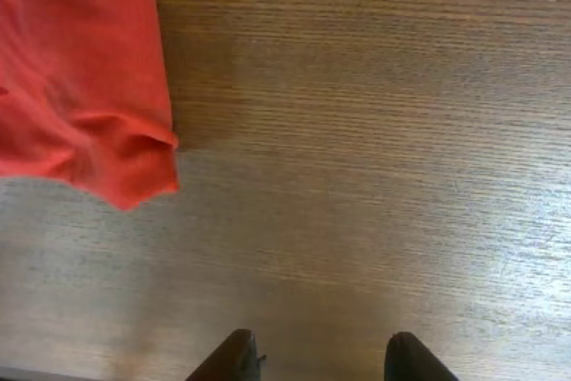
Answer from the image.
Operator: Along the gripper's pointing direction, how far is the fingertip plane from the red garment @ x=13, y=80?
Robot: 15.8 centimeters in the pointing direction.
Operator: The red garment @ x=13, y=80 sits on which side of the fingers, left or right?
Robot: The red garment @ x=13, y=80? left.
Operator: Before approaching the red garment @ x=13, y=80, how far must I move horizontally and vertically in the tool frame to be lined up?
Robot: It's 15.3 centimeters left and 2.2 centimeters up.
